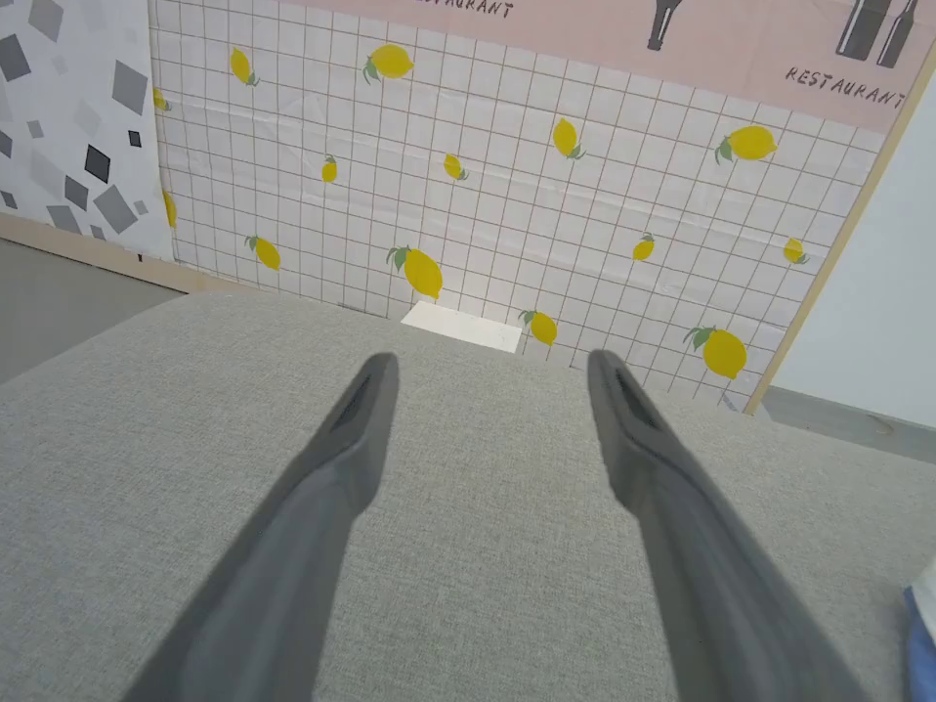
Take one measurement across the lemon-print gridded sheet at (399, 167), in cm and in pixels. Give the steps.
Actual size ≈ 123.7 cm
Opposite edges: (169, 109), (816, 273)
Size in pixels = √((816 - 169)² + (273 - 109)²) = 667 px
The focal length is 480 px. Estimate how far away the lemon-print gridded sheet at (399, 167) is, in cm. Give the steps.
Distance from the camera = focal length · actual size / size in pixels = 480 · 123.7 / 667 = 89.0 cm
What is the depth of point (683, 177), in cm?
78.7
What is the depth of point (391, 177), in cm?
89.7
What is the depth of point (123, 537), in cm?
21.7
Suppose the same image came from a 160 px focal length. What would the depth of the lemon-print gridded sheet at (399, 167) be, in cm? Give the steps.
Distance from the camera = focal length · actual size / size in pixels = 160 · 123.7 / 667 = 29.7 cm
